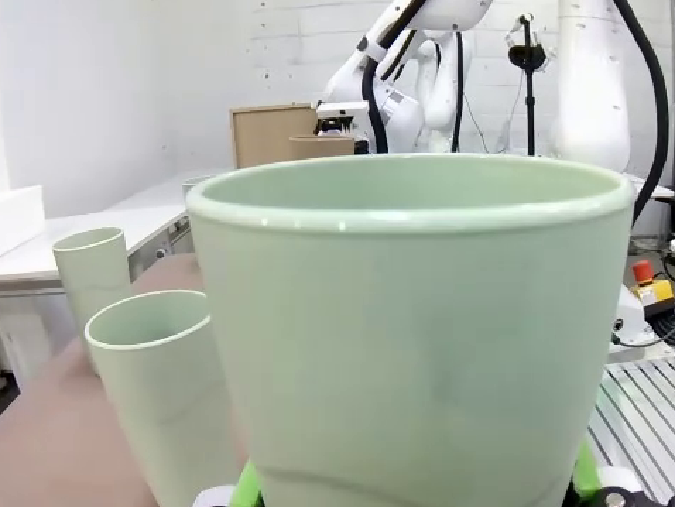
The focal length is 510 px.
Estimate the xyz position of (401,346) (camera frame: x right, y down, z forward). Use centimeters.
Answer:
(0.8, 1.1, 6.1)

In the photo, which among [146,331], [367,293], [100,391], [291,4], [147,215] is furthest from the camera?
[291,4]

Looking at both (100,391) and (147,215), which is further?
(147,215)

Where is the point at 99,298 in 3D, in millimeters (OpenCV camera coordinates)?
(-263, 47, 523)

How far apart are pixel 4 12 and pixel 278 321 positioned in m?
2.183

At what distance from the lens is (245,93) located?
339.7cm

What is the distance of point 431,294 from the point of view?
2.29 inches

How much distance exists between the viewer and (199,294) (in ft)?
1.134

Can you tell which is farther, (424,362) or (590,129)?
(590,129)

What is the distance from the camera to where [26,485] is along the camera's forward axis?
37.0 centimetres

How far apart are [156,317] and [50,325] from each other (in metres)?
1.796

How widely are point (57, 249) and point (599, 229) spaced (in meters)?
0.559

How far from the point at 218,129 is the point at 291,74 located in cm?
63.6

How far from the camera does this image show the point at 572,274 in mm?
61

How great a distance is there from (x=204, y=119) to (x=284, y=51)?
28.61 inches

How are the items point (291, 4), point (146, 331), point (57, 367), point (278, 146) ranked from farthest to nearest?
1. point (291, 4)
2. point (278, 146)
3. point (57, 367)
4. point (146, 331)

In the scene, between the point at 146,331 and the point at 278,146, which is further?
the point at 278,146

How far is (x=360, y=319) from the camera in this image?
61 mm

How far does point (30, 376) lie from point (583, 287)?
2316 mm

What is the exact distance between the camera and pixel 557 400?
2.71 inches

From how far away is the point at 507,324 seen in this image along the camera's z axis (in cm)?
6.0

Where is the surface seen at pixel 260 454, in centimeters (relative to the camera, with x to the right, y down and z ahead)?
(-1.4, 3.4, 8.3)

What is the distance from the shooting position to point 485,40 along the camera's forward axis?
299.6 centimetres
